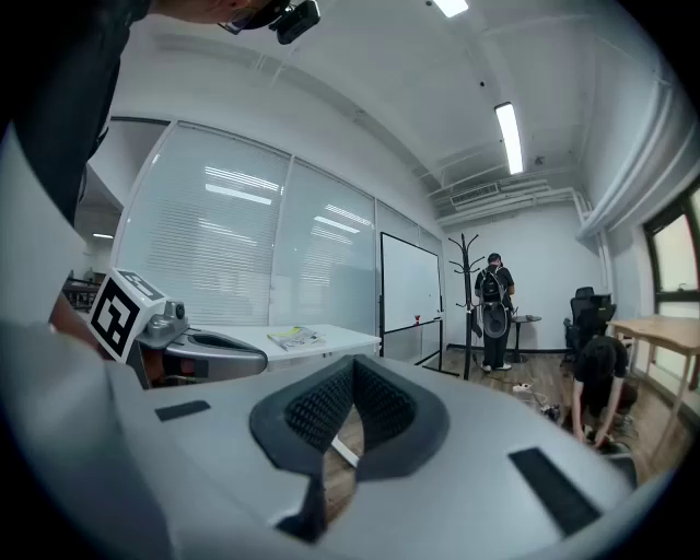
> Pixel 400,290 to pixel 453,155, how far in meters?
Straight line: 2.48 meters.
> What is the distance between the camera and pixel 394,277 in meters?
Roughly 1.45 meters.
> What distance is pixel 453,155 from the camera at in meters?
It's roughly 2.09 meters from the lens.
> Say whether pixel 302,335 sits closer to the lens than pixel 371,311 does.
Yes.
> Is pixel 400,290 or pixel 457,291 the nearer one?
Looks like pixel 400,290.
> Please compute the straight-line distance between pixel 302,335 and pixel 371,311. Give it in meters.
The distance is about 1.07 meters.
